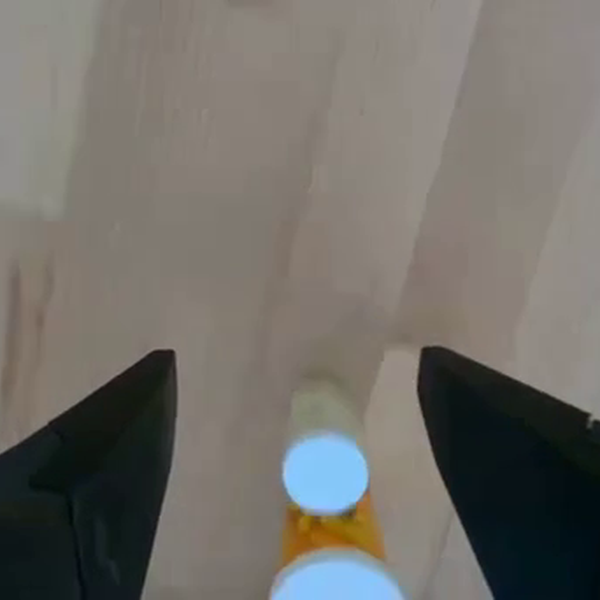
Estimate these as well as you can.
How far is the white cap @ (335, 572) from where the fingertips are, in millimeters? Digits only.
101

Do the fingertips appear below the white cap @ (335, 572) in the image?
no

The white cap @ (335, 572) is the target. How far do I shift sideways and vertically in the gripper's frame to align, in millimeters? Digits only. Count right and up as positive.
(19, -93)

